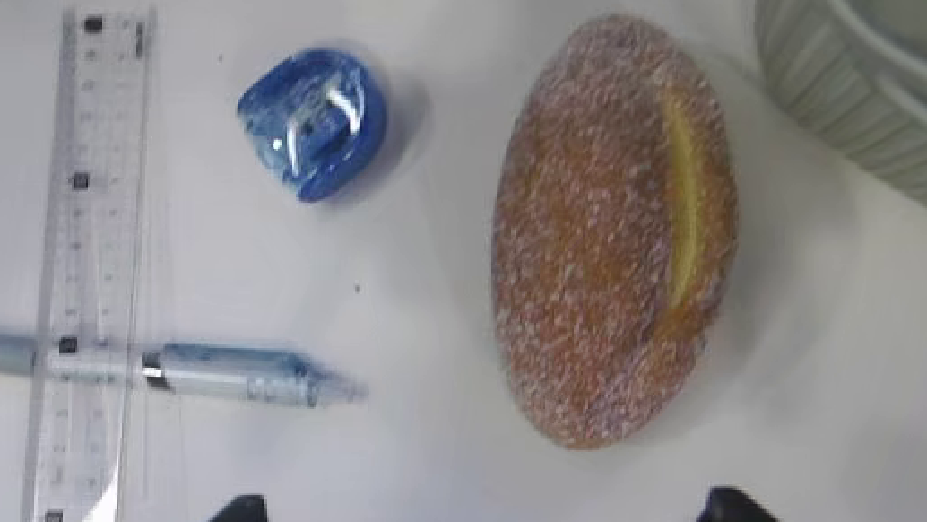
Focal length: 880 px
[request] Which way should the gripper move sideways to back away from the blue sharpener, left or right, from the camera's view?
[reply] Right
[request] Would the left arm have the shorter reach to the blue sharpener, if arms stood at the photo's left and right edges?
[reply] Yes
